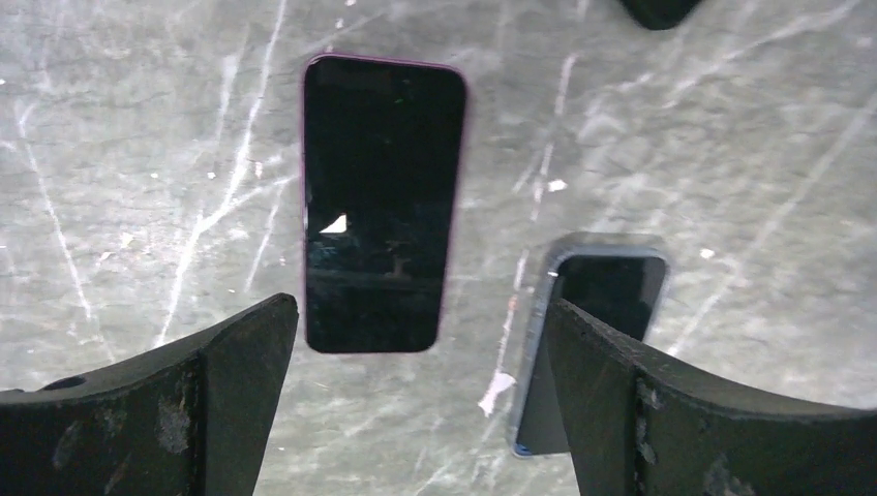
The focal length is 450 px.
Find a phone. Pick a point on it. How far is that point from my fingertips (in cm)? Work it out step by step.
Where the fingertips would meet: pixel (419, 303), depth ≈ 14.9 cm
Phone: pixel (385, 105), depth ≈ 19.4 cm
Ahead = object depth - fingertip depth = 19.4 - 14.9 = 4.5 cm
Right of the fingertips ≈ -1.7 cm
Down from the fingertips ≈ -8.0 cm
Straight-line distance = sqrt(ahead^2 + right^2 + down^2) = sqrt(4.5^2 + (-1.7)^2 + (-8.0)^2) = 9.3 cm
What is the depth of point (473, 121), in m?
0.21
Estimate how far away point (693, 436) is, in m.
0.06
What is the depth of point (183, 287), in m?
0.21
